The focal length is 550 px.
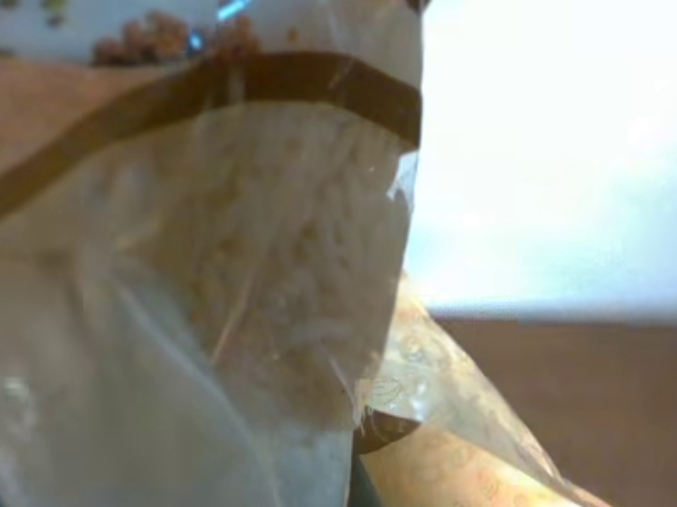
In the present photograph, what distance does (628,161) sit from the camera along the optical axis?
1.418 ft

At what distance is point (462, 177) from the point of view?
46.9 cm

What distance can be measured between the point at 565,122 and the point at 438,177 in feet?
0.348

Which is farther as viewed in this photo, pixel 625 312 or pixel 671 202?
pixel 625 312

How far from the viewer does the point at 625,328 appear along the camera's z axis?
58.6cm

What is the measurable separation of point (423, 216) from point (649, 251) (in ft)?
0.664

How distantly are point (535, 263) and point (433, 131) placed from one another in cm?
19.6

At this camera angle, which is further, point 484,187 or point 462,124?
point 484,187

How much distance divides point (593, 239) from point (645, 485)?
21.7 cm

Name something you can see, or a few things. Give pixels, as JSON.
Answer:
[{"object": "clear bag", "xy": [197, 282]}]

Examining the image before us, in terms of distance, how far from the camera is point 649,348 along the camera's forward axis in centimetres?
56.9

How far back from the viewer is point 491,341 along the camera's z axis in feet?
1.998

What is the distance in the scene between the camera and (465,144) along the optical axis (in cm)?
43.9

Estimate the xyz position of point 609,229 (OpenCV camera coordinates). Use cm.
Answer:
(23.5, -2.1, 49.7)

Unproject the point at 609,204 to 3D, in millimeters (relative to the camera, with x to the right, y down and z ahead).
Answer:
(224, -41, 472)

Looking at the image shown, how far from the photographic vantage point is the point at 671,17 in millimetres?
339

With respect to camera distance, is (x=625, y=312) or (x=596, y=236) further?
(x=625, y=312)

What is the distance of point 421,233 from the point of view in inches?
21.10
